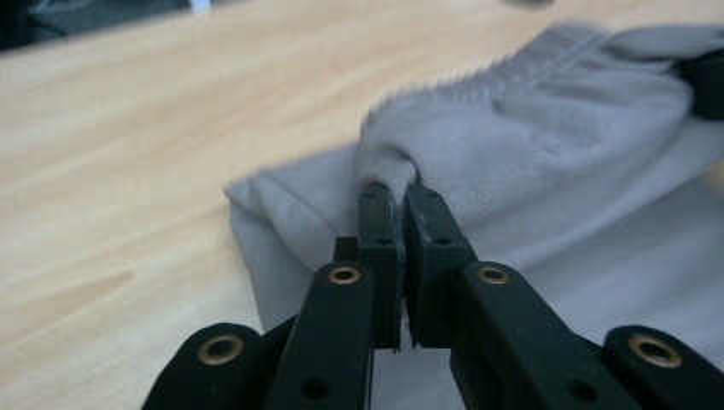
Where along the depth axis is the garment located at (531, 128), counting from the camera? Use mm.
=> 119
Checking: how far is the spot at (646, 316) from my camera right now? Use mm.
=> 152
What's the camera depth reading for the spot at (250, 222)? Use mm.
=> 173
